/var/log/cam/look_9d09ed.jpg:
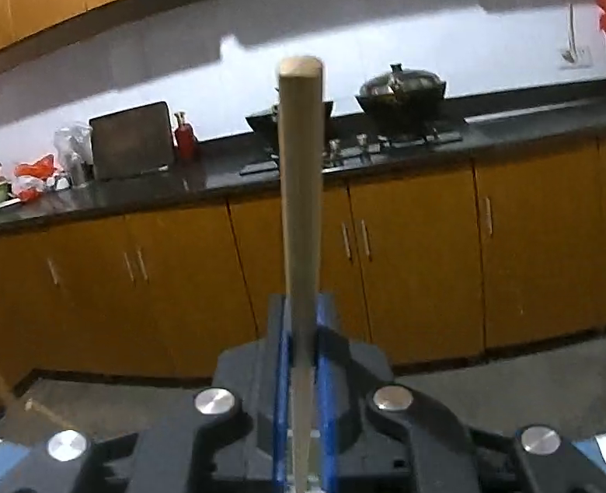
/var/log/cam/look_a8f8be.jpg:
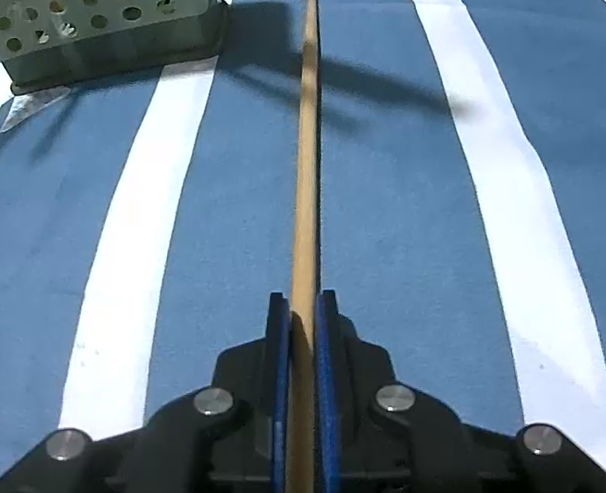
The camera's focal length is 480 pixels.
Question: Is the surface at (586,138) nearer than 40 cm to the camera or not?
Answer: yep

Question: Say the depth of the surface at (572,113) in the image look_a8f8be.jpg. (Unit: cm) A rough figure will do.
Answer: I'd estimate 17 cm.

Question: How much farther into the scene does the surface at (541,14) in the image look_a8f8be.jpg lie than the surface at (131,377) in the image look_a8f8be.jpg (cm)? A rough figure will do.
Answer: It's 9 cm farther away.

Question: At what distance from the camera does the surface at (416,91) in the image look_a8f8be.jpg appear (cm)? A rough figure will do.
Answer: Approximately 19 cm.

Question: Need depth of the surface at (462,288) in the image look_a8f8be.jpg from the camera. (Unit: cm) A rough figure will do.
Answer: The depth is 14 cm.

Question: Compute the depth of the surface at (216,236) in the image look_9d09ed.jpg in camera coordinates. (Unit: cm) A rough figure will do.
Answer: Estimated at 151 cm.

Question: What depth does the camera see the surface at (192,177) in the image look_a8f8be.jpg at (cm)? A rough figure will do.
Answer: Close to 17 cm.

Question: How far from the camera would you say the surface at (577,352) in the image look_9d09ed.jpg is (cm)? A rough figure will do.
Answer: 143 cm.

